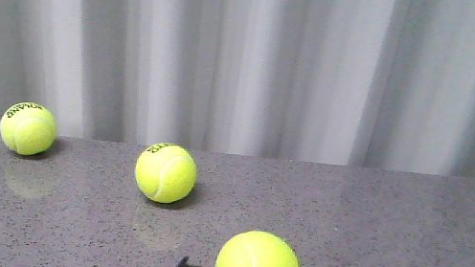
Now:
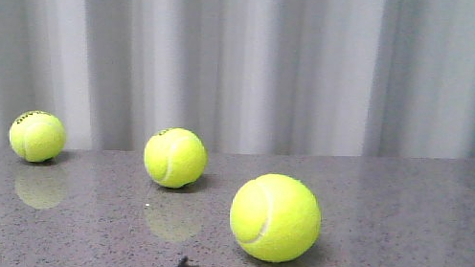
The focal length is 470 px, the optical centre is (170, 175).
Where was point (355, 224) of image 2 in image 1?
[333, 264]
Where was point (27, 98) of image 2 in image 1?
[17, 79]
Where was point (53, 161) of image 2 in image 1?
[43, 154]
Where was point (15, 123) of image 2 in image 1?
[6, 117]
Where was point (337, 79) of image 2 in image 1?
[334, 86]
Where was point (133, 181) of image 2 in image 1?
[123, 189]
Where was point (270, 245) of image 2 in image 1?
out of view
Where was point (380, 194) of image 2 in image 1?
[360, 223]
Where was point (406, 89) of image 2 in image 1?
[401, 99]
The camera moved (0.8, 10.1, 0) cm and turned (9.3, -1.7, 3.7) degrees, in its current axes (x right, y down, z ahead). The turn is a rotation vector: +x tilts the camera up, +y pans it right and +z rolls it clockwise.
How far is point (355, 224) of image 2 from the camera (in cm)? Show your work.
Same point in image 1: (333, 264)
Lens distortion: small
Without the rotation = (333, 264) rotated by (-9.3, 1.7, -3.7) degrees = (365, 336)
Shift in y = 336 - 224 = 112 px
Pixels from centre = 336 - 175 = 161 px
Depth = (focal length * move down - pixels from centre * move ahead) / shift = (470 * 10.1 - 161 * 0) / 112 = (4747 - 0) / 112 = 4747 / 112 = 42.4 cm
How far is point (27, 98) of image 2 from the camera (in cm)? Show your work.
Same point in image 1: (17, 79)
Lens distortion: small
Without the rotation = (17, 79) rotated by (-9.3, 1.7, -3.7) degrees = (32, 166)
Shift in y = 166 - 98 = 68 px
Pixels from centre = 166 - 175 = -9 px
Depth = (focal length * move down - pixels from centre * move ahead) / shift = (470 * 10.1 - (-9) * 0) / 68 = (4747 - 0) / 68 = 4747 / 68 = 69.8 cm
